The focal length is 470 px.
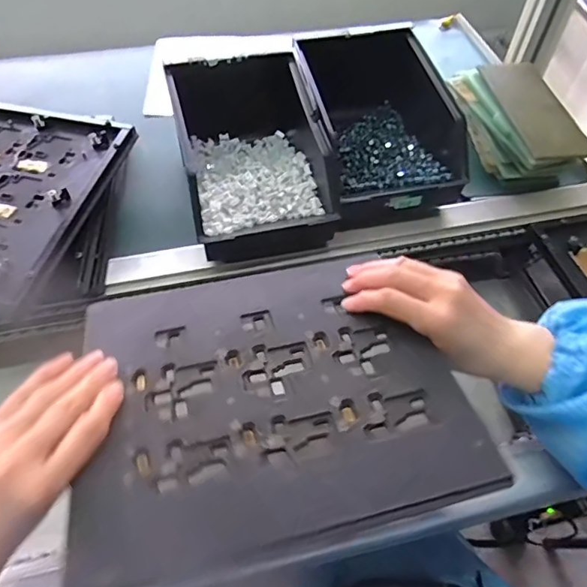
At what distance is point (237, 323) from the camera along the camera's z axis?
0.394 m

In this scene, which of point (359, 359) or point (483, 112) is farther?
point (483, 112)

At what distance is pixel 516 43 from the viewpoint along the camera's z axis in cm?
71.2

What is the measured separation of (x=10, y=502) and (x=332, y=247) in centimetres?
38.3

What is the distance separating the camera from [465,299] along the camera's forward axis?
36.5 cm

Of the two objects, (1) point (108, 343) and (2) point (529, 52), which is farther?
(2) point (529, 52)

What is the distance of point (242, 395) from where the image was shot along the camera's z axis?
0.345 m

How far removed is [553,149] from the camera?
0.563m

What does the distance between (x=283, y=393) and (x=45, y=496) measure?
162mm

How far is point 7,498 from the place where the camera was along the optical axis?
27.5cm

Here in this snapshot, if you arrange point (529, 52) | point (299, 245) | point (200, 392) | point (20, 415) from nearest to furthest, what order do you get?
point (20, 415)
point (200, 392)
point (299, 245)
point (529, 52)

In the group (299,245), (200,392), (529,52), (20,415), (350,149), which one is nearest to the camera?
(20,415)

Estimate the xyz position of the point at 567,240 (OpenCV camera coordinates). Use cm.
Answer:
(32.2, -6.2, 55.6)

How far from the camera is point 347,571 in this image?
47.3cm

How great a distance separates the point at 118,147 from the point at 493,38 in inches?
25.01

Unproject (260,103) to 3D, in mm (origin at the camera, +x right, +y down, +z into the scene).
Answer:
(-42, -247, 614)

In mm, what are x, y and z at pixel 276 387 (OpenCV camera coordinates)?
(-13, 70, 352)

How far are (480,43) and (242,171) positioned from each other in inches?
21.10

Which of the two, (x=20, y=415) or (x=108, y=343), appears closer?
(x=20, y=415)

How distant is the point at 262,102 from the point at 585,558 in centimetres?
115.4

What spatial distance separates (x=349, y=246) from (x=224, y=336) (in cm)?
22.2

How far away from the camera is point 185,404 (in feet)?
1.121

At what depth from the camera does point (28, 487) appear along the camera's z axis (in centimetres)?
27.8
